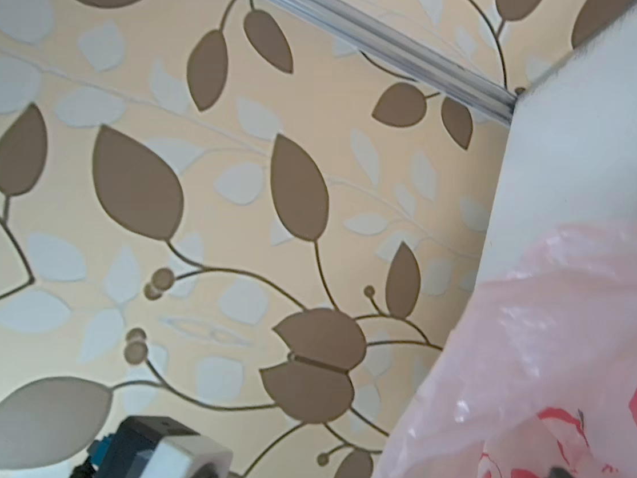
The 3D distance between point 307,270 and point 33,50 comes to 42.8 cm.
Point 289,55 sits 61.7 cm from the camera.
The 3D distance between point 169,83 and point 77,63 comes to 10.7 cm.
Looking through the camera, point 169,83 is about 58.5 cm away.
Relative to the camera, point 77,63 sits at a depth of 57.3 cm.
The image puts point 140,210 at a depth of 55.2 cm.
